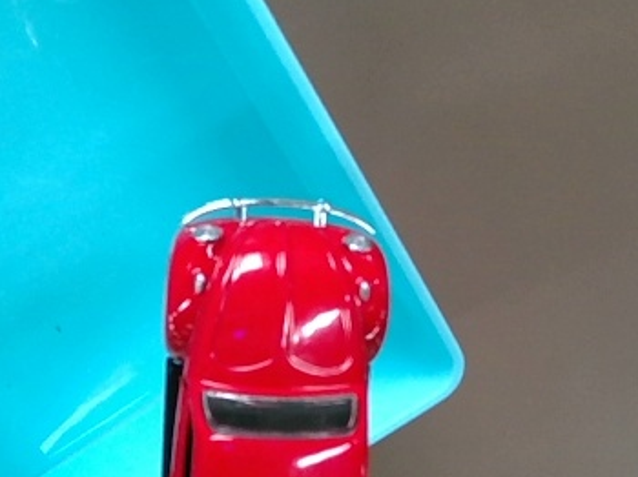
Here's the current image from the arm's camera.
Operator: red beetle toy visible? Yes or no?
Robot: Yes
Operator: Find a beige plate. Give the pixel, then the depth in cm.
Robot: Not visible
